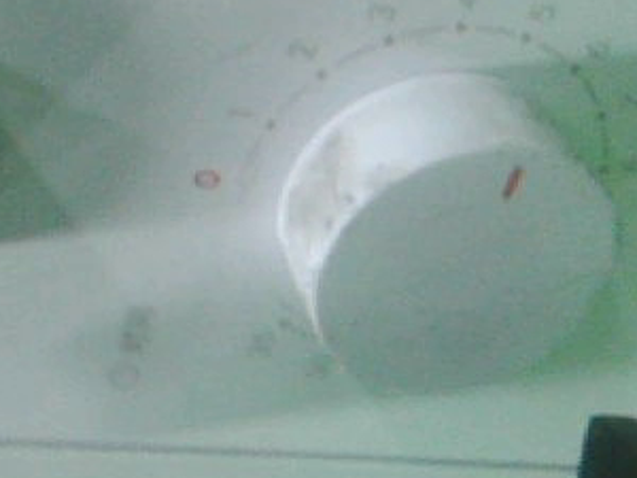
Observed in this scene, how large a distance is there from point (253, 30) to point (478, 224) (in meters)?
0.033

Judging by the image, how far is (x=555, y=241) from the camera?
0.122 metres

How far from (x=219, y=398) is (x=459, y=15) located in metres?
0.064

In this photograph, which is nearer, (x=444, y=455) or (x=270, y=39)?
(x=270, y=39)

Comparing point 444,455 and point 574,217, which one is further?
point 444,455

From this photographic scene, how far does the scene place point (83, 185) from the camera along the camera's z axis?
0.125 metres

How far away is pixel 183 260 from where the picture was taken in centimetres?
13.4

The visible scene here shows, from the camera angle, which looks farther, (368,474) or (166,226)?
(368,474)

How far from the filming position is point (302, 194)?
0.123 m

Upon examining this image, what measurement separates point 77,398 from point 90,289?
2.0 centimetres

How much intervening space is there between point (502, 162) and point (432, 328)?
0.023 m

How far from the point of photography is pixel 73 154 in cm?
12.2

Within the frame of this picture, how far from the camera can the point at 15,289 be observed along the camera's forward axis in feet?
0.433

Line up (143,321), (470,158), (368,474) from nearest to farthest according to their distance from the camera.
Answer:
(470,158) → (143,321) → (368,474)

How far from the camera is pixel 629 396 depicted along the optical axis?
0.545ft

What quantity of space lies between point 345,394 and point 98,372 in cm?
3.6

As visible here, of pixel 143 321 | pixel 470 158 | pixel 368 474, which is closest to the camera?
pixel 470 158

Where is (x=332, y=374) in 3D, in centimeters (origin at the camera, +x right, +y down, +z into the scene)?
(0.2, 1.9, 15.1)

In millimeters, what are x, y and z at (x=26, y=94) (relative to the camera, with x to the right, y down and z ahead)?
(-32, -16, 116)

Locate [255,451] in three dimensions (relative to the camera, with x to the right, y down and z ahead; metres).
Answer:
(-0.009, 0.032, 0.159)

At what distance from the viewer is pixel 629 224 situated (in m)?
0.145

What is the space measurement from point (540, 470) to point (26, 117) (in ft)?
0.335

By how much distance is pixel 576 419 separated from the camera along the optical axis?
0.549 feet
